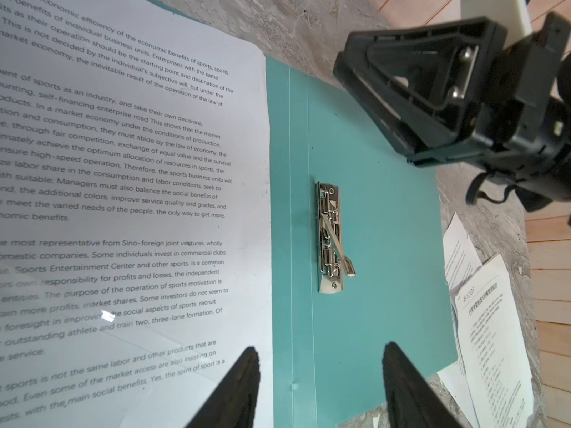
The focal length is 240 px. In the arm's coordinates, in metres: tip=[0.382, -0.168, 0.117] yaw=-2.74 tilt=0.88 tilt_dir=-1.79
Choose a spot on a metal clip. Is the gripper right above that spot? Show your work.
Metal clip: pixel (335, 265)
Where the gripper would land: (237, 320)
Error right in the image ≈ 0.087 m
Error up in the image ≈ 0.038 m
Image right, in the arm's axes = (cos(yaw), sin(yaw)) = (cos(-2.74), sin(-2.74)) = (-0.920, -0.391)
Image up, in the arm's axes = (-sin(yaw), cos(yaw)) = (0.391, -0.920)
Move = error right · image right + error up · image up = 0.087 · (-0.920, -0.391) + 0.038 · (0.391, -0.920) = (-0.065, -0.069) m
Goal = tip + move = (0.382, -0.168) + (-0.065, -0.069) = (0.317, -0.237) m
Length of the move = √((-0.065)² + (-0.069)²) = 0.095 m
Lined up (within 0.02 m)? 0.095 ≥ 0.02, so no
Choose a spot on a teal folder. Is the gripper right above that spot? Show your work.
Teal folder: pixel (333, 332)
Where the gripper would land: (237, 320)
Error right in the image ≈ 0.090 m
Error up in the image ≈ -0.019 m
Image right, in the arm's axes = (cos(yaw), sin(yaw)) = (cos(-2.74), sin(-2.74)) = (-0.920, -0.391)
Image up, in the arm's axes = (-sin(yaw), cos(yaw)) = (0.391, -0.920)
Move = error right · image right + error up · image up = 0.090 · (-0.920, -0.391) + (-0.019) · (0.391, -0.920) = (-0.090, -0.018) m
Goal = tip + move = (0.382, -0.168) + (-0.090, -0.018) = (0.292, -0.186) m
Length of the move = √((-0.090)² + (-0.018)²) = 0.092 m
Lined up (within 0.02 m)? 0.092 ≥ 0.02, so no
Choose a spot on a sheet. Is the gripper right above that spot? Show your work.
Sheet: pixel (129, 134)
Where the gripper would land: (237, 320)
Error right in the image ≈ -0.077 m
Error up in the image ≈ 0.113 m
Image right, in the arm's axes = (cos(yaw), sin(yaw)) = (cos(-2.74), sin(-2.74)) = (-0.920, -0.391)
Image up, in the arm's axes = (-sin(yaw), cos(yaw)) = (0.391, -0.920)
Move = error right · image right + error up · image up = -0.077 · (-0.920, -0.391) + 0.113 · (0.391, -0.920) = (0.115, -0.074) m
Goal = tip + move = (0.382, -0.168) + (0.115, -0.074) = (0.497, -0.242) m
Length of the move = √(0.115² + (-0.074)²) = 0.137 m
Lined up (within 0.02 m)? 0.137 ≥ 0.02, so no
